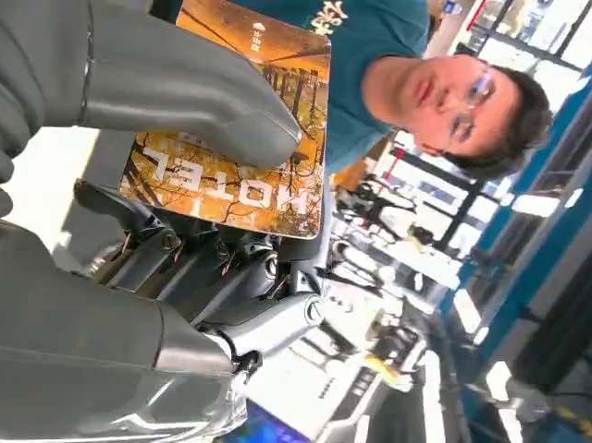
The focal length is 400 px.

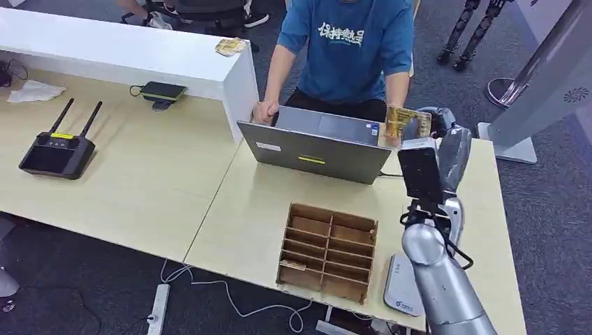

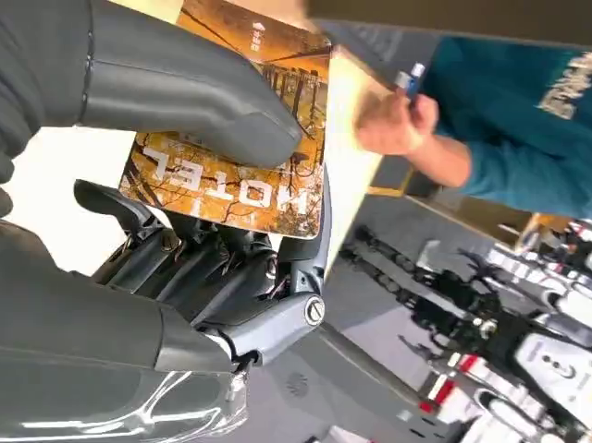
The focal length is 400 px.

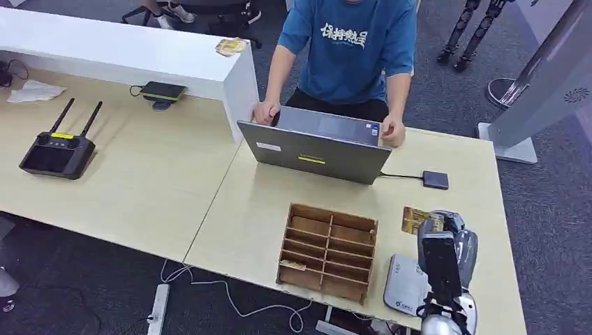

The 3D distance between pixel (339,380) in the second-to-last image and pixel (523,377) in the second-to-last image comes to 97.0cm.
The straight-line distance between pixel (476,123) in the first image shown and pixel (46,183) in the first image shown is 66.8cm.
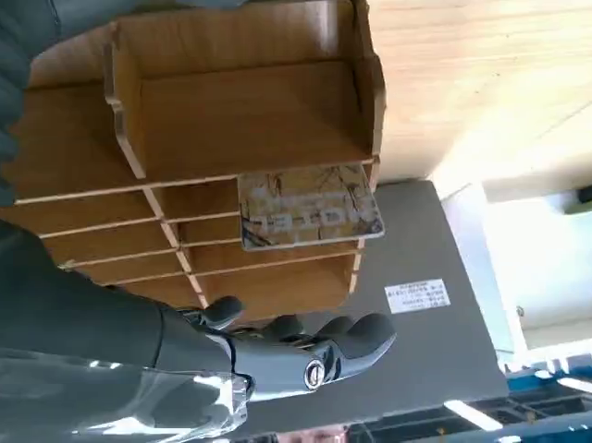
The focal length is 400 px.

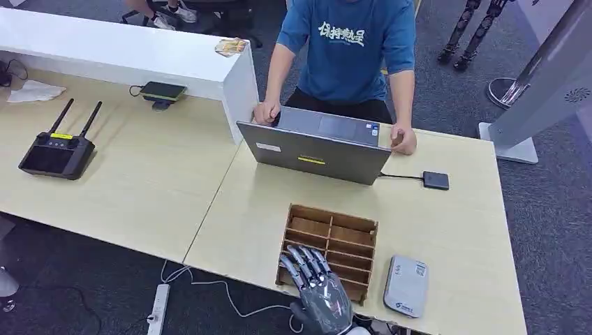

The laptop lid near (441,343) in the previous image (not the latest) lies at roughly 39.3cm from the camera.
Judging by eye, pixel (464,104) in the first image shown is 67.0cm from the camera.
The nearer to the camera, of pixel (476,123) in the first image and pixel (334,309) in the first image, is pixel (476,123) in the first image.
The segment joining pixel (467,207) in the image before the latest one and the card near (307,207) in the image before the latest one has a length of 46.2cm.
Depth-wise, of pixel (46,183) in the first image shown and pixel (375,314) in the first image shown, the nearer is pixel (46,183) in the first image shown.
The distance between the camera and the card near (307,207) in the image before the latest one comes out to 15.4cm.
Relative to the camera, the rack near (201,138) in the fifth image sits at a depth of 16.5cm.
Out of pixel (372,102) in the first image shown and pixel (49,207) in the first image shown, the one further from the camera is pixel (372,102) in the first image shown.
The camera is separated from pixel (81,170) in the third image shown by 27.5cm.
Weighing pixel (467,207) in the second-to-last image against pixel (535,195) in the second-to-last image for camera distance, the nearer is pixel (467,207) in the second-to-last image.
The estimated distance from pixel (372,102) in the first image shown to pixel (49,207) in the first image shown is 57.8cm.
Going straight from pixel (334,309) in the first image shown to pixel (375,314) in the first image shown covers 20.1cm.
